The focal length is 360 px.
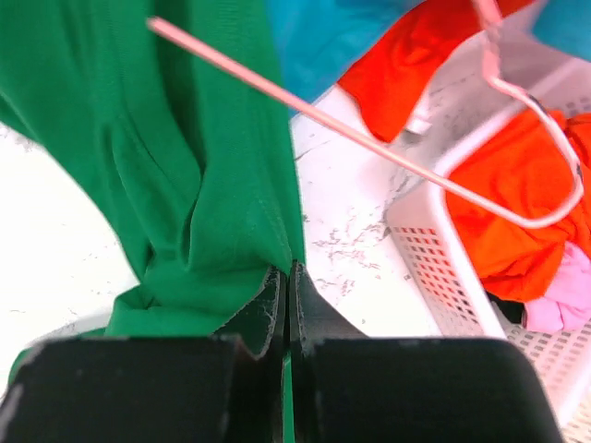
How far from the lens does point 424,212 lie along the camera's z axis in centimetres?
29.8

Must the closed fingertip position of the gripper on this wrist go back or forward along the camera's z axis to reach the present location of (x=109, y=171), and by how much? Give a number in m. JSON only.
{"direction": "forward", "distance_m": 0.074}

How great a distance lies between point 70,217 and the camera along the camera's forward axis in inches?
9.93

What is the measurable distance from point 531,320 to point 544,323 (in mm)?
13

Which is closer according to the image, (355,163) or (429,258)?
(429,258)

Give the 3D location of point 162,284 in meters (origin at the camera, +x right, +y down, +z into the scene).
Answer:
(-0.082, 0.039, 0.225)

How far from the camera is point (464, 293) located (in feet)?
0.965

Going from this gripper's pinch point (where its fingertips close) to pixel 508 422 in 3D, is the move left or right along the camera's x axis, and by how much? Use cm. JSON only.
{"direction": "right", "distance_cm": 2.0}

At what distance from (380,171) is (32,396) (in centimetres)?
38.3

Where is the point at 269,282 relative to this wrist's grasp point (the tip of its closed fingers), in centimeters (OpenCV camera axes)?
(-0.6, -0.1, -3.1)

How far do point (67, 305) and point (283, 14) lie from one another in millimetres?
311

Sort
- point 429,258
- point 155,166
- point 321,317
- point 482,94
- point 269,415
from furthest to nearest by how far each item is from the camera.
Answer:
point 482,94 → point 429,258 → point 155,166 → point 321,317 → point 269,415

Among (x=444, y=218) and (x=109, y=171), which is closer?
(x=109, y=171)

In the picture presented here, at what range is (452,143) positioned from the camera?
0.449 m

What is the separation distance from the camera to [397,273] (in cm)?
38.3

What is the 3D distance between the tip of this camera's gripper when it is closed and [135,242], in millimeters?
142

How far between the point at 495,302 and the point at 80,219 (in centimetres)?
43.1

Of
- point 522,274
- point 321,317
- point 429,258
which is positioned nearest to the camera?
point 321,317

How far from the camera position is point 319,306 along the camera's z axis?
0.320 feet

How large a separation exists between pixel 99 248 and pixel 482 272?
0.335 metres

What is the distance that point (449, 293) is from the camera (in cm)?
33.2

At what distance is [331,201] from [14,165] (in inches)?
10.00

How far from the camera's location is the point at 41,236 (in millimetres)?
243

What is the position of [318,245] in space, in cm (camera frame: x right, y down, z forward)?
(2.3, 2.1, 34.2)

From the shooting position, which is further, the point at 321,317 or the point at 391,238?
the point at 391,238

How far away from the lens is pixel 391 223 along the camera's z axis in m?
0.366

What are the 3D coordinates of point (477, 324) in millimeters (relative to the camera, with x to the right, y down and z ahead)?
(155, 86, 303)
